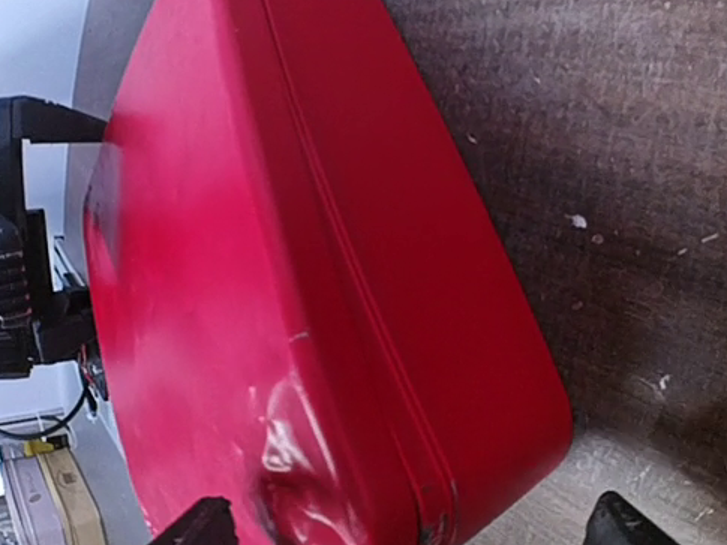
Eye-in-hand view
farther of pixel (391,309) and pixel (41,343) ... pixel (41,343)
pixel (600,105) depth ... 11 cm
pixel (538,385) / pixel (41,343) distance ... 23 cm
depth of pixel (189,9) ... 12 cm
